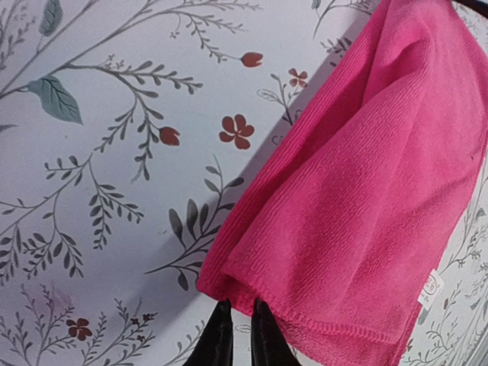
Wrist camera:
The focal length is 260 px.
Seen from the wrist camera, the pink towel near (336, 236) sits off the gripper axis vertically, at 23 mm up.
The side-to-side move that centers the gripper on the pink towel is 38 mm to the right.
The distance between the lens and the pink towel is 100 mm.
